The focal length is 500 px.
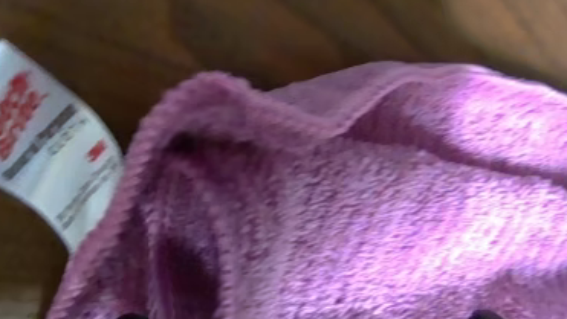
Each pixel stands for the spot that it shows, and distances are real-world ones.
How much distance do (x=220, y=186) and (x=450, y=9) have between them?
0.272ft

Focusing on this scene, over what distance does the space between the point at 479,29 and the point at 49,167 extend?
0.399 ft

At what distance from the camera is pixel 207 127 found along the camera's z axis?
0.10 metres

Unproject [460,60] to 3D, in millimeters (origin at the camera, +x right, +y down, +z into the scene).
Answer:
(53, -30, 147)

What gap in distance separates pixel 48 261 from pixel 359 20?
0.290ft

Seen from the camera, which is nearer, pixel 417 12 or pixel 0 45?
pixel 0 45

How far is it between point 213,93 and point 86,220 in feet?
0.12

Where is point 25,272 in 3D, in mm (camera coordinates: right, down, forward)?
(-51, 22, 98)

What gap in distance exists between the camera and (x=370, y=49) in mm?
127

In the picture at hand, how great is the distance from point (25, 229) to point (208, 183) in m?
0.04

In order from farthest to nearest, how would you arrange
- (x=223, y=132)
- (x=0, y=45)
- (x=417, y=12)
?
(x=417, y=12), (x=223, y=132), (x=0, y=45)

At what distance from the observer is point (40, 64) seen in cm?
8.8

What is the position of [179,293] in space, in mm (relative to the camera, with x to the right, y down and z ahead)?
(-22, 28, 105)

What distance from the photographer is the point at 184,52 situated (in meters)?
0.10

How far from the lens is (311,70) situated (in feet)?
0.39

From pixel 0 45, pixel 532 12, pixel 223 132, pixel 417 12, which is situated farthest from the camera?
pixel 532 12

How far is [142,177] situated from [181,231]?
0.051 feet

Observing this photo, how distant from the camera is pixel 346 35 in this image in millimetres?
121

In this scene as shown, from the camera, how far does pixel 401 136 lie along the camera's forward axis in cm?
13.5

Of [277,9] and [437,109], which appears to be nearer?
[277,9]

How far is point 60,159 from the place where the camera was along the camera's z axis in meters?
0.10

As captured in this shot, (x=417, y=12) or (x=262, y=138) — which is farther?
(x=417, y=12)

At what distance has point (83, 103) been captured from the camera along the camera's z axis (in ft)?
0.31
